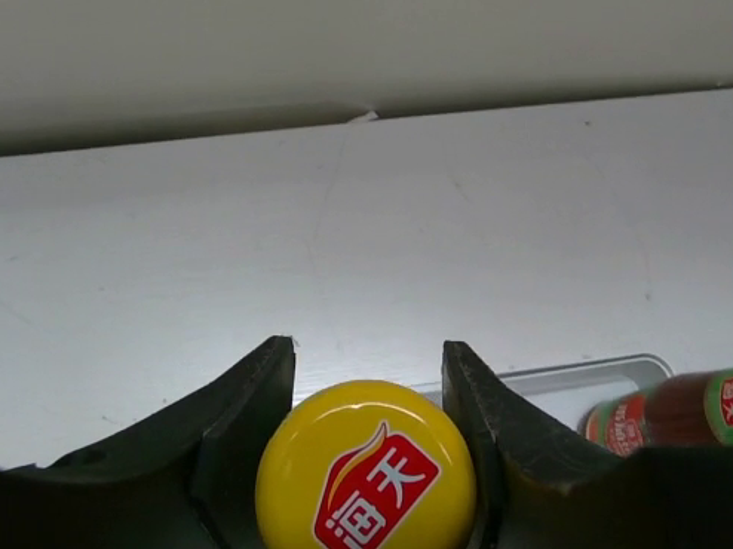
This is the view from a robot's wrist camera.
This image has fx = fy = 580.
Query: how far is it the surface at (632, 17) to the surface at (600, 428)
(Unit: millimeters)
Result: 303 millimetres.
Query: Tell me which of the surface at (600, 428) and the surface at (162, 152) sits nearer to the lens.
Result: The surface at (600, 428).
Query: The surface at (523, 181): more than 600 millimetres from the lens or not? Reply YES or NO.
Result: NO.
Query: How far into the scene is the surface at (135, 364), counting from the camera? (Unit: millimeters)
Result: 379 millimetres.
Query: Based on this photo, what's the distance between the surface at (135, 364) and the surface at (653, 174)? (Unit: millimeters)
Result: 420 millimetres.
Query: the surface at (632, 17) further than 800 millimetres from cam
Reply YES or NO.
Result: NO.
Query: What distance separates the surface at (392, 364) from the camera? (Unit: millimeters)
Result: 391 millimetres.
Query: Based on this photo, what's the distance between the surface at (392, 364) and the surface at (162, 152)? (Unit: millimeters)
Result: 233 millimetres.
